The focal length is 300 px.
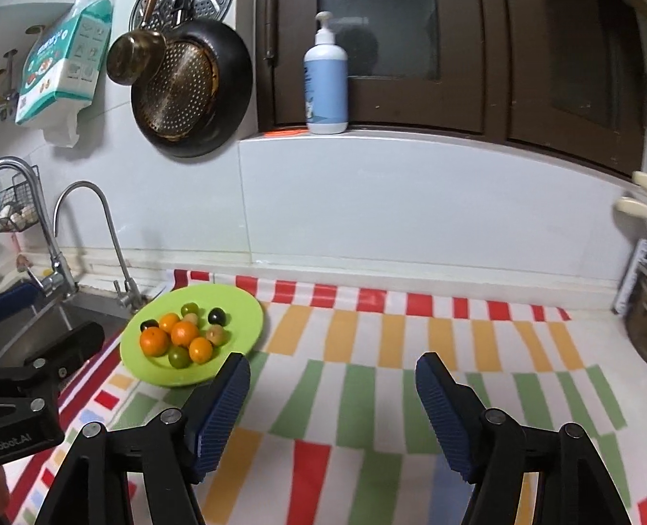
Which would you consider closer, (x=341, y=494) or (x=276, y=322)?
(x=341, y=494)

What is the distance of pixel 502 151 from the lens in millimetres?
344

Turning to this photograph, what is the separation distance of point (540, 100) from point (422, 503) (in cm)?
56.0

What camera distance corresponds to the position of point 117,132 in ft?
1.363

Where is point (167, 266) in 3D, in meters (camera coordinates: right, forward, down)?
(-0.300, 0.515, 0.005)

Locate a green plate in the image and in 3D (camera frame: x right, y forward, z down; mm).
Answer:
(237, 300), at (-131, 438, 58)

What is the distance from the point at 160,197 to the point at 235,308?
248 millimetres

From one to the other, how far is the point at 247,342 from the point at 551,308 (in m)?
0.487

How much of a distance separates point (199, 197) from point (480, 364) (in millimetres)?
485

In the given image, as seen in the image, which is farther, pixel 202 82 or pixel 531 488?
pixel 202 82

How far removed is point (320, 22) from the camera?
0.354 metres

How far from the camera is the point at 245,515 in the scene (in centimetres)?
17.5

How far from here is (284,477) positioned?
21.3 centimetres

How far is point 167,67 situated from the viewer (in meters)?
0.311

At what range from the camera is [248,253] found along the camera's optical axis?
48.7 centimetres

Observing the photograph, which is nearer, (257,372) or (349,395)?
(349,395)

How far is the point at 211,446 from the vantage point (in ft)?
0.229

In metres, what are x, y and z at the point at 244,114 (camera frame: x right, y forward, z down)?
(-0.120, 0.400, -0.226)
